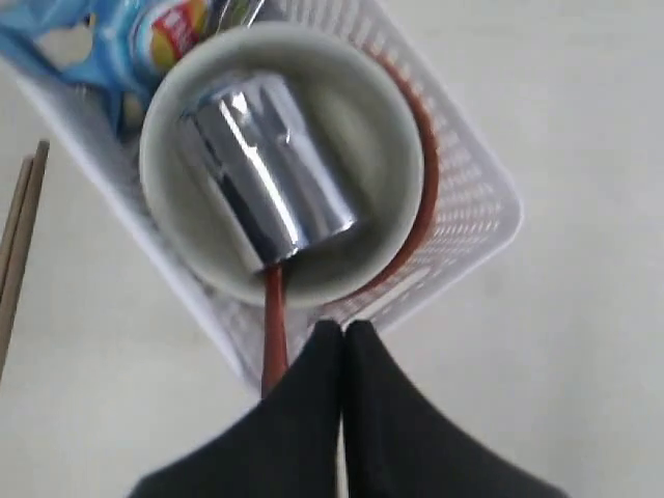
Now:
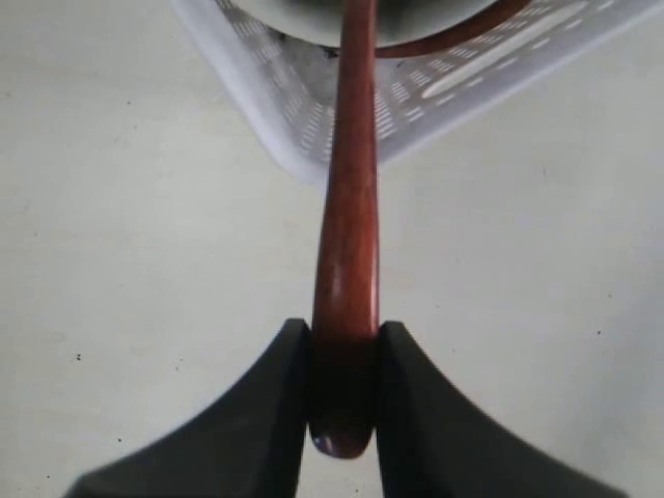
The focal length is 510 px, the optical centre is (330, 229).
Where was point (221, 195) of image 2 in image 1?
[193, 422]
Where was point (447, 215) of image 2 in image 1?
hidden
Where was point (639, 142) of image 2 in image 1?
[501, 346]
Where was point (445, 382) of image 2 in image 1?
on the gripper
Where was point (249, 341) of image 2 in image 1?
out of view
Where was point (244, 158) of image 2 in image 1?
[212, 388]
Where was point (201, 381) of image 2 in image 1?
out of view
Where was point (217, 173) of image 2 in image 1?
[190, 403]
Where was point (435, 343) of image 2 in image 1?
out of view
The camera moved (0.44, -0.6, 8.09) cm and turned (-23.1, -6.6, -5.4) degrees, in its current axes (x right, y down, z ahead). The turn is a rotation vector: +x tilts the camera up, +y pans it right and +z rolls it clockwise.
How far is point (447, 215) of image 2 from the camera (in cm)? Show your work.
Match in image 1: hidden, so can't triangulate
Depth ≈ 24.0 cm
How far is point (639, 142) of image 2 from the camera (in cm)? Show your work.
Match in image 1: (501, 346)
Lens distortion: small
Without the rotation = (501, 346) rotated by (23.1, 6.6, 5.4) degrees = (564, 157)
Shift in x = 564 - 639 = -75 px
Pixels from centre = 564 - 330 = 234 px
Depth = (focal length · move right - pixels from centre · move ahead) / shift = (510 · 0.44 - 234 · 8.09) / (-75) = (224.4 - 1893.06) / (-75) = -1668.66 / (-75) = 22.2 cm
